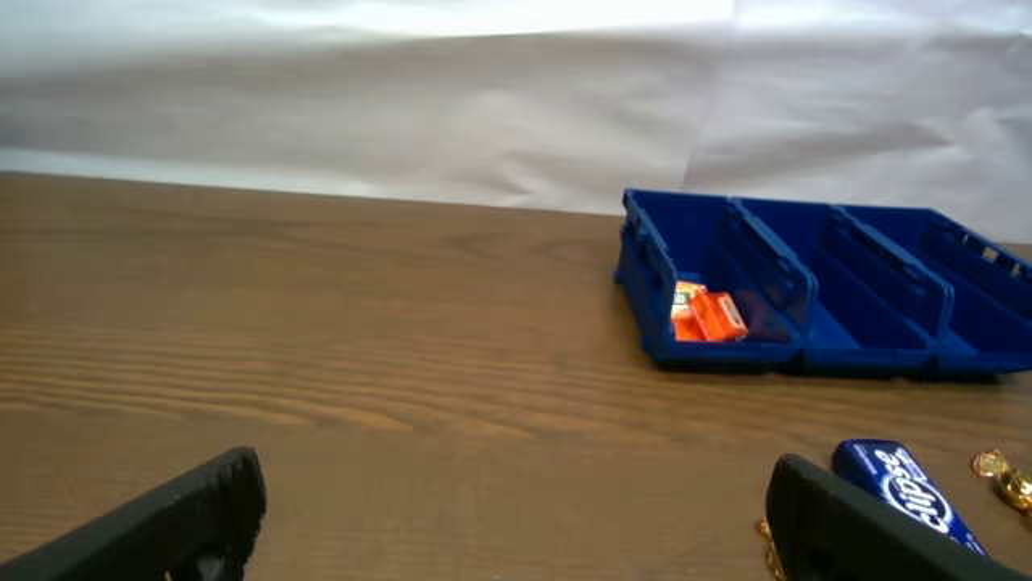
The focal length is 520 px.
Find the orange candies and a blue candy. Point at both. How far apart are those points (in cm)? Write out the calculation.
Orange candies: at (707, 315), depth ~ 39.2 cm
Blue candy: at (903, 494), depth ~ 27.1 cm
Gap across the image ~ 10.5 cm
Depth gap = 39.2 - 27.1 = 12.1 cm
Total distance = sqrt(gap across the image**2 + depth gap**2) = sqrt(10.5**2 + 12.1**2) = 16.0 cm
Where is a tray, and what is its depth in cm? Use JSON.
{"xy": [647, 276], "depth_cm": 40.5}
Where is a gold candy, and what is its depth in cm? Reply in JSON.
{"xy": [1005, 475], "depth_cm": 31.2}
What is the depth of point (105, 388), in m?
0.333
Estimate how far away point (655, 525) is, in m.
0.280
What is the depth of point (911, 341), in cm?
38.0
